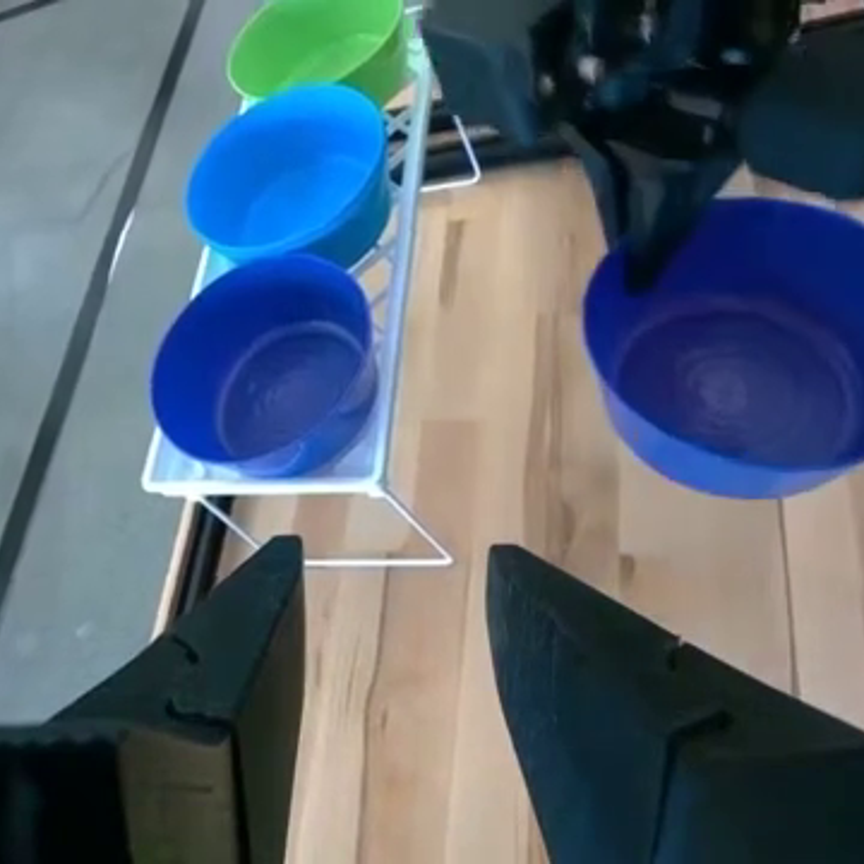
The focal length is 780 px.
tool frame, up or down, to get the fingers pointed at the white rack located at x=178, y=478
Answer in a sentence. Move the gripper down.
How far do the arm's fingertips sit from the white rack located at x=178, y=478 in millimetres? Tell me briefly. About 313 millimeters straight-line.
